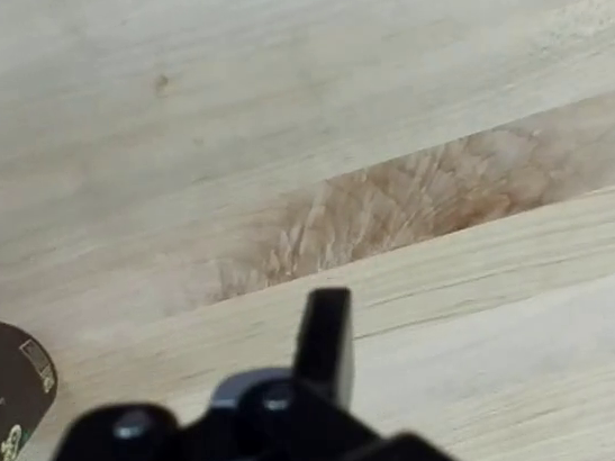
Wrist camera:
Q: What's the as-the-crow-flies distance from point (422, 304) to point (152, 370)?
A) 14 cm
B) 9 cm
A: A
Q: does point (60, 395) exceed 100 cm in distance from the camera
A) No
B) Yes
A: A
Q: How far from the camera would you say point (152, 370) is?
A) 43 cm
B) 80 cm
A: A
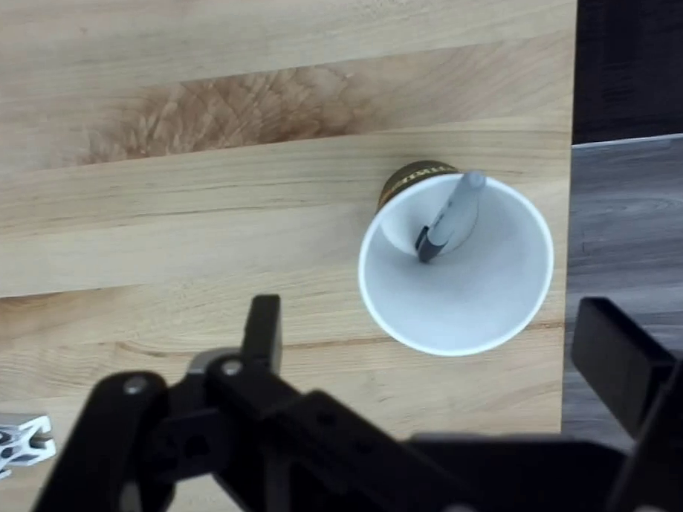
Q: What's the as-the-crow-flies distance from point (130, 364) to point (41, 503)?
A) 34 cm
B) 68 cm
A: A
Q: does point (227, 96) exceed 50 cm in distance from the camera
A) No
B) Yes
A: A
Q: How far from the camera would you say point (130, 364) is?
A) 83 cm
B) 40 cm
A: B
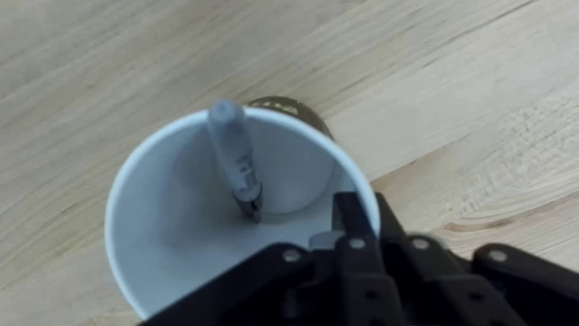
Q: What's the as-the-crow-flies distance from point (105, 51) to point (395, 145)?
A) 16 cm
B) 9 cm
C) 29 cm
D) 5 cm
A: A
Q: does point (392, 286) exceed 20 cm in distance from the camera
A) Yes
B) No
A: B
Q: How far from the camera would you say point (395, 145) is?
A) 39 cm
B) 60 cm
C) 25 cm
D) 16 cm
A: C
